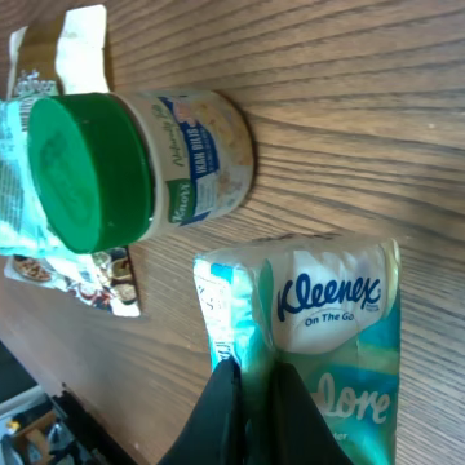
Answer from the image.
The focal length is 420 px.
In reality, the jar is 59 millimetres wide.
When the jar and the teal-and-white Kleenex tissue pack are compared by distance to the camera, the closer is the teal-and-white Kleenex tissue pack.
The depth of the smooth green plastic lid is 148 millimetres.
